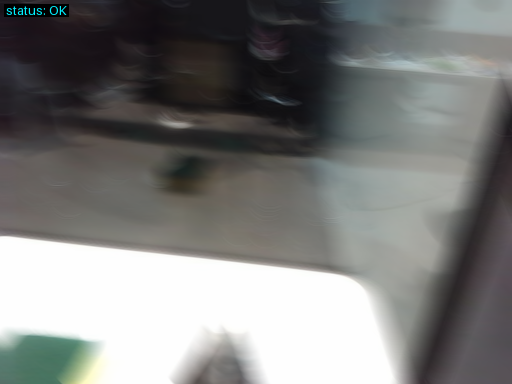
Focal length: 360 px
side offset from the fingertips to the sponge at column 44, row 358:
16.7cm left
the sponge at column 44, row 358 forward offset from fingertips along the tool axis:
11.3cm
